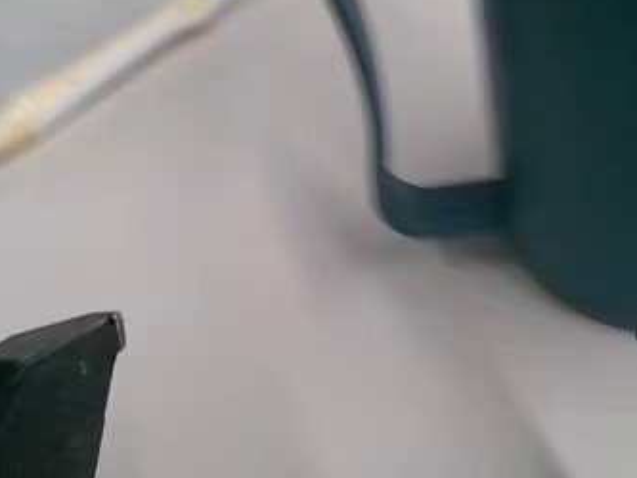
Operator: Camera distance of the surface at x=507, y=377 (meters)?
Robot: 0.151 meters
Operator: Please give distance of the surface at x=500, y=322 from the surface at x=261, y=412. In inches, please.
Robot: 2.2 inches
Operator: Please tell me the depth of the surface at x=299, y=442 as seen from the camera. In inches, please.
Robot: 5.9 inches
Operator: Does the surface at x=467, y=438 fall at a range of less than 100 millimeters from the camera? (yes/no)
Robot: No
